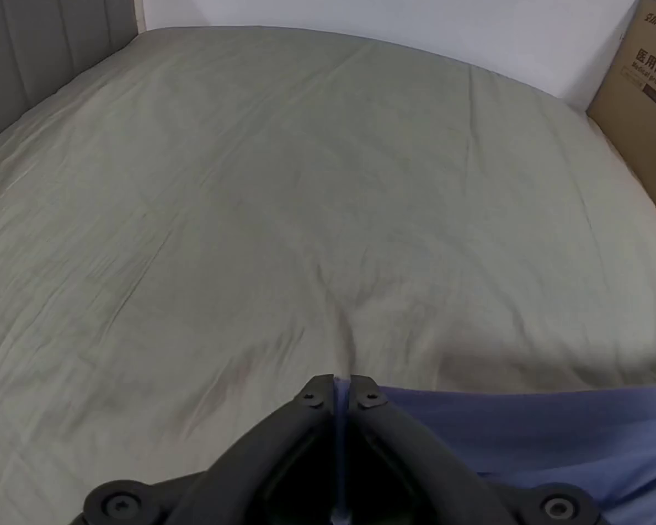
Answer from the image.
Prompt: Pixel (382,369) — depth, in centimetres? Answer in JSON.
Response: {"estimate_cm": 22.3}

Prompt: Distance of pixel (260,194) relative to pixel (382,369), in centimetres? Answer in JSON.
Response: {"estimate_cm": 20.6}

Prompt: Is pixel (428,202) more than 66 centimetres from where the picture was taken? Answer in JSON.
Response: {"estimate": false}

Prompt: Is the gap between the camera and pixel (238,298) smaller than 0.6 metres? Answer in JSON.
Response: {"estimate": true}

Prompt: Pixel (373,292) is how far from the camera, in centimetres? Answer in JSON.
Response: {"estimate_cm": 26.0}

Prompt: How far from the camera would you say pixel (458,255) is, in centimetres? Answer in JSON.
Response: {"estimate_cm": 29.3}

